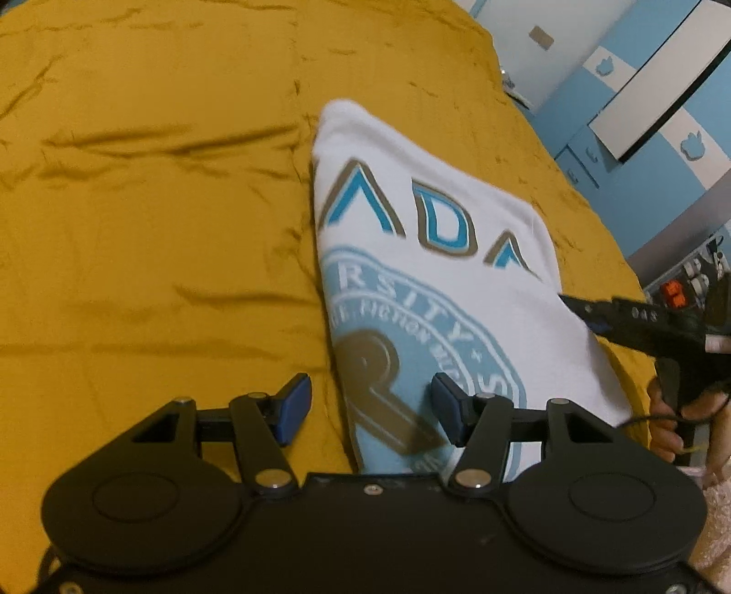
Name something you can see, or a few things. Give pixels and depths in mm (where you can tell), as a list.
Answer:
- folded white shirt (411, 151)
- mustard bed cover (136, 228): 161 mm

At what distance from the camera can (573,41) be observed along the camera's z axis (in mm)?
1390

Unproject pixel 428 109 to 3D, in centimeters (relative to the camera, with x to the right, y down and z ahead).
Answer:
(8.1, -28.1, 46.0)

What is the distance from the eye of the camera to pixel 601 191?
1.480 m

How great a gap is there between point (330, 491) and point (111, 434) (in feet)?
0.375

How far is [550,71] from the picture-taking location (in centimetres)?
160.2

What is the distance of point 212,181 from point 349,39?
574mm

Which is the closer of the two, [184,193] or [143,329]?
[143,329]

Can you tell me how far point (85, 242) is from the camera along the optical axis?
139mm

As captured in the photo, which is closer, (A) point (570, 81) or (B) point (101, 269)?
(B) point (101, 269)

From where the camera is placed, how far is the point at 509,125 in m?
0.681

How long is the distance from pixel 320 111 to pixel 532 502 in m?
0.361

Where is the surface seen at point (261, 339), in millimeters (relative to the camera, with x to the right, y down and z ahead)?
(-56, 20, 166)

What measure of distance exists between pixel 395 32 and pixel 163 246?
40.93 inches

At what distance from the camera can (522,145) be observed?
625 mm

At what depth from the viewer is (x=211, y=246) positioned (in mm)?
180

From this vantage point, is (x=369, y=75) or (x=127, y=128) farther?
(x=369, y=75)

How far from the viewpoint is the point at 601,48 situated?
1.334m
